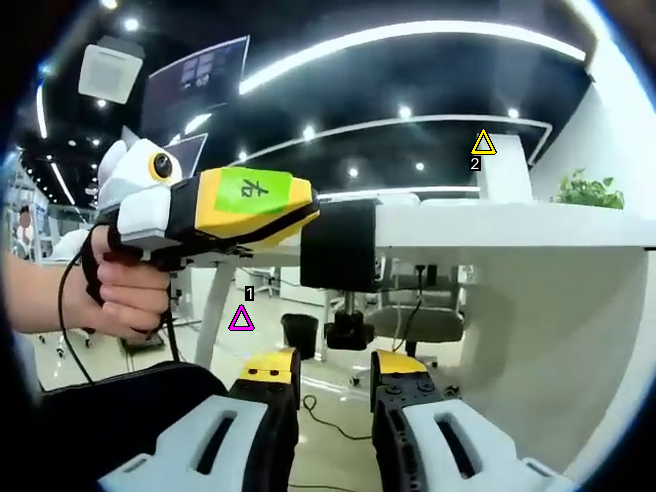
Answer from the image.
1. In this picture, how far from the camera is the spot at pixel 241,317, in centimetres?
221 cm.
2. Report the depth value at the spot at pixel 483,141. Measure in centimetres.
241 cm.
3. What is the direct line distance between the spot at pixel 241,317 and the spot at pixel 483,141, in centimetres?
403 cm.
